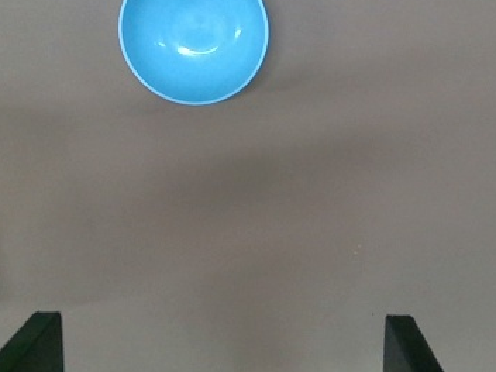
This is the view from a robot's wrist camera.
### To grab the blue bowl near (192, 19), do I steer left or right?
The blue bowl? left.

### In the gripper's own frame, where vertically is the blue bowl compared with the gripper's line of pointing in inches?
Nudge it 5.0 inches up.

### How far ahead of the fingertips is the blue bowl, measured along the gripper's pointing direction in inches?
Roughly 14.6 inches ahead of the tips.

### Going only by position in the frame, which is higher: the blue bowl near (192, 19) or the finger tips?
The blue bowl near (192, 19) is higher in the frame.

